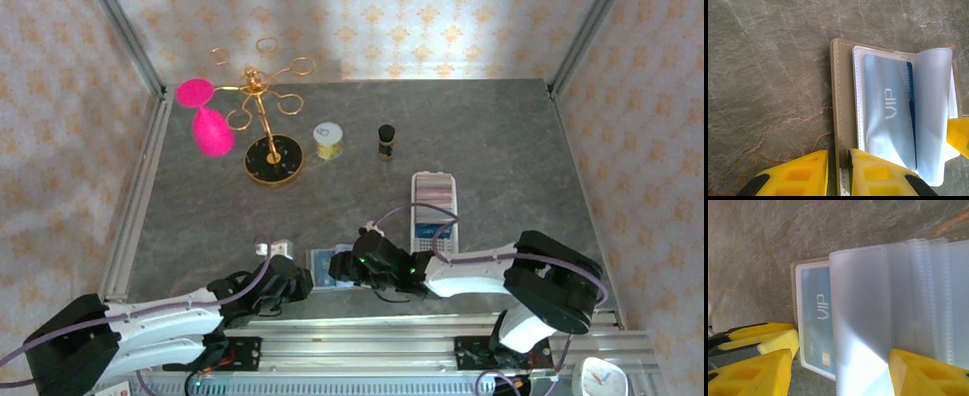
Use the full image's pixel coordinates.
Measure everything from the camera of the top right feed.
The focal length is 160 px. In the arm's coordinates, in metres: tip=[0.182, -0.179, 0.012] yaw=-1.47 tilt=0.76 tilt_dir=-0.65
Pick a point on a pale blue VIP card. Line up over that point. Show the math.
Pale blue VIP card: pixel (887, 110)
Where the gripper would land: (838, 157)
Offset right in the image ~ 0.034 m
Offset up in the image ~ 0.028 m
Image right, in the arm's axes = (cos(yaw), sin(yaw)) = (cos(-1.47), sin(-1.47)) = (0.101, -0.995)
Image up, in the arm's axes = (-sin(yaw), cos(yaw)) = (0.995, 0.101)
Move = offset right * image right + offset up * image up = 0.034 * (0.101, -0.995) + 0.028 * (0.995, 0.101) = (0.031, -0.031) m
Goal = tip + move = (0.182, -0.179) + (0.031, -0.031) = (0.213, -0.210) m
Distance to move = sqrt(0.031**2 + (-0.031)**2) = 0.044 m
Lined up already (within 0.02 m)? 0.044 >= 0.02, so no
